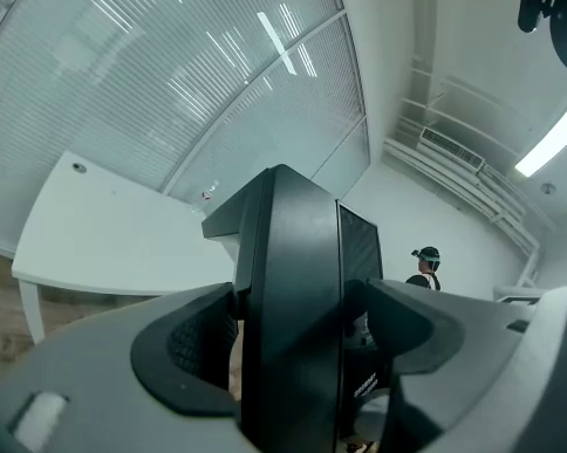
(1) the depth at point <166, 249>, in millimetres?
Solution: Estimated at 649mm.
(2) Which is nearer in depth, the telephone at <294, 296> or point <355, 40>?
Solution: Closer: the telephone at <294, 296>
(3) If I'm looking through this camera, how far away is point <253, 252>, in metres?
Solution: Depth: 0.093m.
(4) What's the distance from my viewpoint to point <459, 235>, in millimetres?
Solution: Point <459, 235> sits about 2034mm away.
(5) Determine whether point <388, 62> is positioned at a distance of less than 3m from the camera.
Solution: Yes.
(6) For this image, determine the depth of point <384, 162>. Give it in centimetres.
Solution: 263.0cm or so.
